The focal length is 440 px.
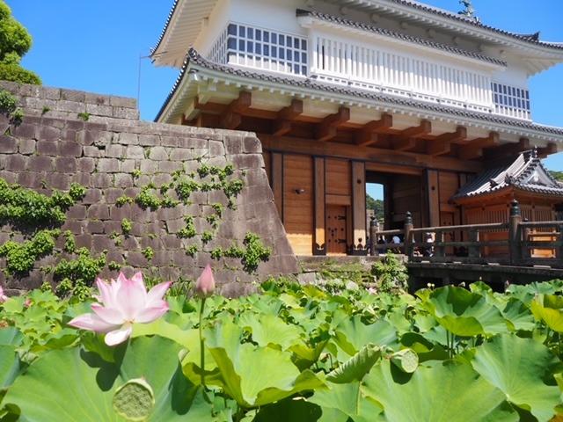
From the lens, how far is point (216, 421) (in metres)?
0.69

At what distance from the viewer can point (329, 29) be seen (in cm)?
1131

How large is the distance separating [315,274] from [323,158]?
3.80 metres

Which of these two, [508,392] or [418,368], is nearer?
[418,368]

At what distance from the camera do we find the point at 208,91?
899cm

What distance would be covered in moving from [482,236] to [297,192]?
18.6 feet

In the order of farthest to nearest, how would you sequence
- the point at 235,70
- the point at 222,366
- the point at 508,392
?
the point at 235,70
the point at 508,392
the point at 222,366

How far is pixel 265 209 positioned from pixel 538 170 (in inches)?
340

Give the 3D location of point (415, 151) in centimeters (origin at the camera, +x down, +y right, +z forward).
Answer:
(-170, 384, 1261)

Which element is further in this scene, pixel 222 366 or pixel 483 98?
pixel 483 98

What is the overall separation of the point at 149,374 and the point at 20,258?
22.2 ft

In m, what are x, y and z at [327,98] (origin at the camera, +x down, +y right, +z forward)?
(-2.47, 1.02, 9.70)

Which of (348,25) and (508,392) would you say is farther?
(348,25)

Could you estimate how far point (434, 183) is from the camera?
1275 centimetres

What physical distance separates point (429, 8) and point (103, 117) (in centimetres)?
1008

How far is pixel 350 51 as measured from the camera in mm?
11586

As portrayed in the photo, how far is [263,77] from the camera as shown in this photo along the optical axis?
902cm

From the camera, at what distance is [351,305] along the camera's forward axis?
2514 mm

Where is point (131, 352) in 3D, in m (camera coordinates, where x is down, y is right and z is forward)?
(0.23, -0.25, 0.72)

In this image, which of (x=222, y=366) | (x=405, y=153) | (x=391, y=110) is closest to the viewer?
(x=222, y=366)

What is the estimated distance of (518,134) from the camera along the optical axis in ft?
39.3

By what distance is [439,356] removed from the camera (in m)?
1.13

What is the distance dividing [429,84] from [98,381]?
43.6ft
